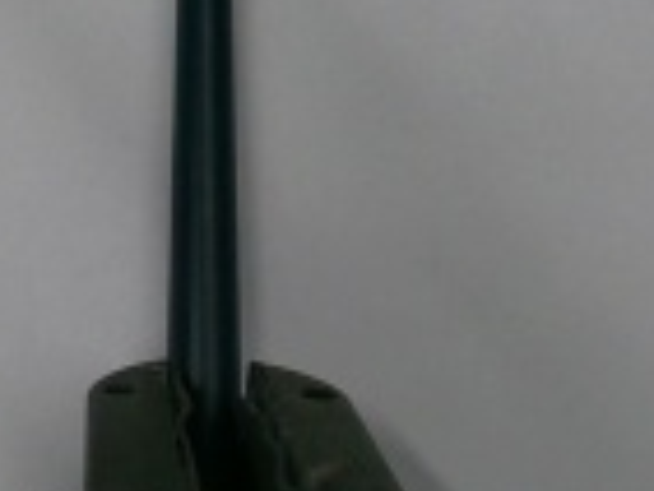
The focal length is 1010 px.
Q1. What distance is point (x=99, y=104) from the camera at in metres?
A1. about 0.121 m

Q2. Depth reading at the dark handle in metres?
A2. about 0.121 m

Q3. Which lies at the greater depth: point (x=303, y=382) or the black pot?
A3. not visible

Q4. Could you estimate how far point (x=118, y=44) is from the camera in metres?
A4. about 0.123 m

